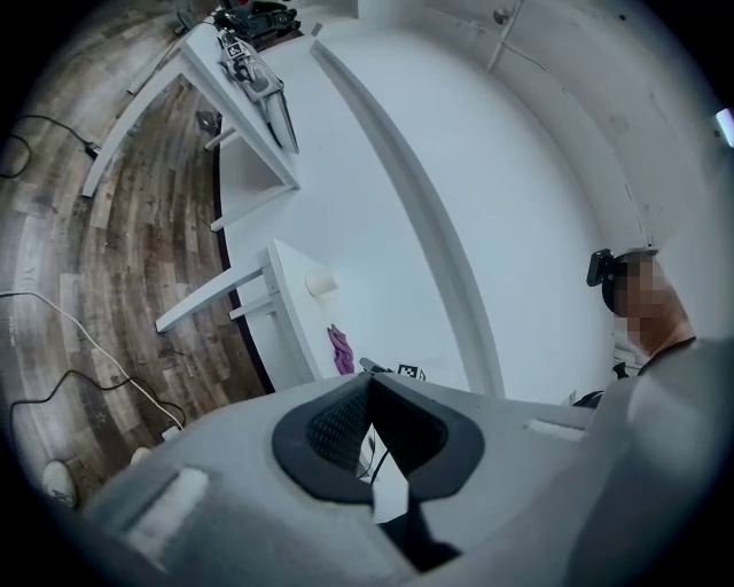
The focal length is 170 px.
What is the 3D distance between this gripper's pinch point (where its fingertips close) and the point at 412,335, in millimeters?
907

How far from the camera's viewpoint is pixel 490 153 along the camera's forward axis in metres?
0.853

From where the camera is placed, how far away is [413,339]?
0.956 meters

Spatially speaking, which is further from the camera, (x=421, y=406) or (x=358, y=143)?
(x=358, y=143)

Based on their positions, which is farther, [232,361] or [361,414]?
[232,361]

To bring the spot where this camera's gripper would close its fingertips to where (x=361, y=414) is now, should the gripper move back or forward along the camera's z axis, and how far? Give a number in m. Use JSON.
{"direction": "back", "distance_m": 0.020}

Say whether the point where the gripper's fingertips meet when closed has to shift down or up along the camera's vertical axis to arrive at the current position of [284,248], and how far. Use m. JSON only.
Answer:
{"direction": "up", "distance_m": 0.167}

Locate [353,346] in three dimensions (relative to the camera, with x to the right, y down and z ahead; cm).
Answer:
(-7.8, 30.1, 86.0)

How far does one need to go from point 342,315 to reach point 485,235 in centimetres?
88.4

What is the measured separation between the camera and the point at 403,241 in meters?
0.987

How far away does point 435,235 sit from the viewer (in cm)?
99.0

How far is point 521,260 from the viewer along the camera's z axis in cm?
82.9

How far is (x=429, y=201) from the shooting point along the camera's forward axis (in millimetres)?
946

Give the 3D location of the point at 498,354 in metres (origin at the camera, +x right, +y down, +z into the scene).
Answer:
(0.709, 0.368, 0.792)

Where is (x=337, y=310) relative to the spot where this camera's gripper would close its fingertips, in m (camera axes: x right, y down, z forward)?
(-0.157, 0.052, 0.703)

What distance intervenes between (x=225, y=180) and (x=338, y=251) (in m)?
1.133

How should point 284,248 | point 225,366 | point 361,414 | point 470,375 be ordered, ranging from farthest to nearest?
point 470,375 > point 225,366 > point 284,248 > point 361,414

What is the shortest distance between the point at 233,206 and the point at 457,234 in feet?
4.798

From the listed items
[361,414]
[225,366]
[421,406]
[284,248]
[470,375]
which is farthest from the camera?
[470,375]

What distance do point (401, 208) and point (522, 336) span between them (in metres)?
1.053

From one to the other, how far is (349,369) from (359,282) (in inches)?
20.91

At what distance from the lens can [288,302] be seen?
40.5 centimetres

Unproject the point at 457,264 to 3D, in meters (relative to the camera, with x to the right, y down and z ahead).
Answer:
(0.505, -0.137, 0.933)

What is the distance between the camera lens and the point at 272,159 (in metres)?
0.697

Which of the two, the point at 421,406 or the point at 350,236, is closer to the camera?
the point at 421,406

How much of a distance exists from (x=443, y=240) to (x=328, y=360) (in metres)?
0.907

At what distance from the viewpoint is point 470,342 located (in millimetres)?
937
